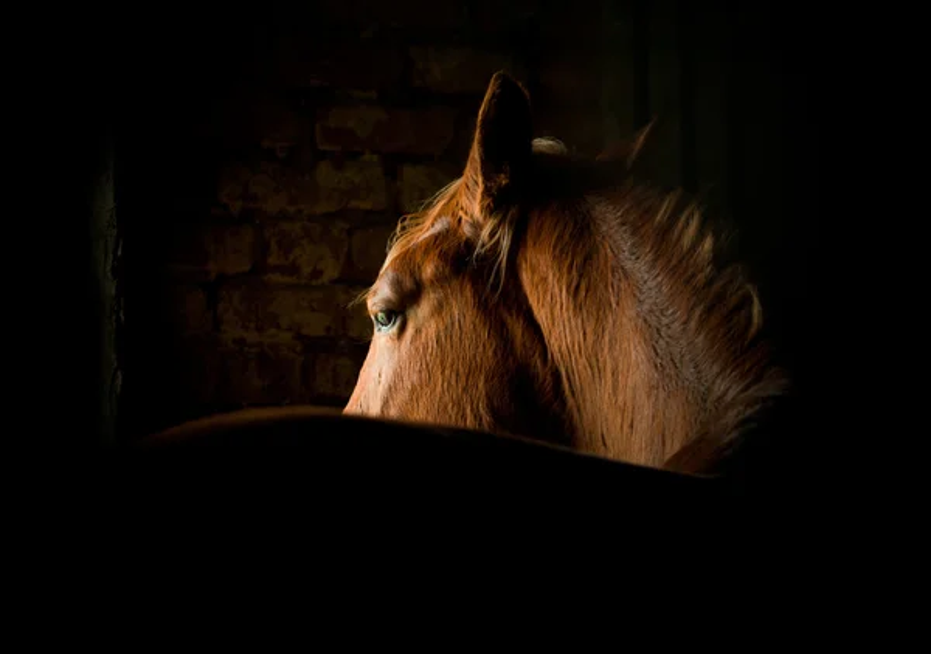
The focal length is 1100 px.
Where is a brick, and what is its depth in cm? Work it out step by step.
Pixel: (303, 188)
Endpoints: (218, 192), (387, 186)
Apparent size = √((387 - 218)² + (192 - 186)²) = 169 px
True size ≈ 22.0 cm
Distance from the camera = focal length · true size / apparent size = 1100 · 22.0 / 169 = 143.2 cm
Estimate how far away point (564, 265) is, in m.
0.926
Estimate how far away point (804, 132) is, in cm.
95.6
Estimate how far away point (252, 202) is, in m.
1.427
